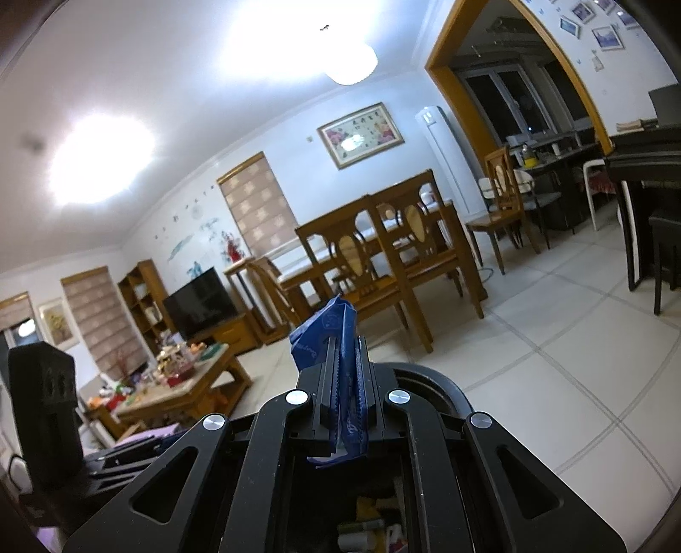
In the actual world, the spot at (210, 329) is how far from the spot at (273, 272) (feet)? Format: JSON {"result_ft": 5.1}
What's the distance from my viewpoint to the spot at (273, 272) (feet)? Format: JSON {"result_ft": 8.0}
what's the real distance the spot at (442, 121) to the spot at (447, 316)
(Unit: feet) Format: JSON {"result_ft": 7.4}
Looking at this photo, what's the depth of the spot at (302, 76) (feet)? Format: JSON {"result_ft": 7.6}
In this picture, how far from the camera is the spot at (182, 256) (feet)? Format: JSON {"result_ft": 11.6}
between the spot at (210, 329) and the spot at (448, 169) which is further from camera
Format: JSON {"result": "spot at (210, 329)"}
